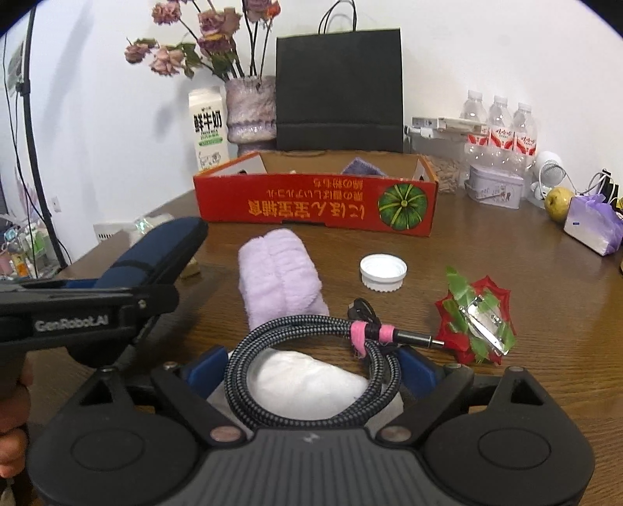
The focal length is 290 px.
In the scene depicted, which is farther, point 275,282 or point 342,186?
point 342,186

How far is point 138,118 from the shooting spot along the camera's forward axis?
2.260ft

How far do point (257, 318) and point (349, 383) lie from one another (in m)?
0.07

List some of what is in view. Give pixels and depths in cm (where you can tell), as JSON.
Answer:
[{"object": "coiled cable", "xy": [239, 374]}, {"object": "red box", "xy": [315, 202], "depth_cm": 34.3}, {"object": "red-green clip", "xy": [477, 321], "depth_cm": 15.7}, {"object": "lilac towel", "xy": [280, 273], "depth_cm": 20.2}, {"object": "white cap", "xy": [384, 271], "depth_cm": 23.8}]

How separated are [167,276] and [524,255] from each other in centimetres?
38.0

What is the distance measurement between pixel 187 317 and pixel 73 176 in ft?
4.15

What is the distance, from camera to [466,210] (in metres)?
0.42

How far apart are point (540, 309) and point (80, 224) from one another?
157.9 cm

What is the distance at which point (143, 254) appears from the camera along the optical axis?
0.580 ft

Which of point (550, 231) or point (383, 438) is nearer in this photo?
point (383, 438)

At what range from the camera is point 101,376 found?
7.0 cm

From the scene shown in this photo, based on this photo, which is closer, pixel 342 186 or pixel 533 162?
pixel 342 186

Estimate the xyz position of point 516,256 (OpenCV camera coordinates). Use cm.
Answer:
(24.9, -3.0, 28.9)

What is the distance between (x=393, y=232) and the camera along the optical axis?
1.110 feet

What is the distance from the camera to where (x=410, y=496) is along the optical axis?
3.7 centimetres

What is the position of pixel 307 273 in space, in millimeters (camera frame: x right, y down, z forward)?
(-3, -5, 200)

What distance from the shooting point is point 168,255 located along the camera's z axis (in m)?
0.18

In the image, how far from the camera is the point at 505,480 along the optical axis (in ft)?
0.11
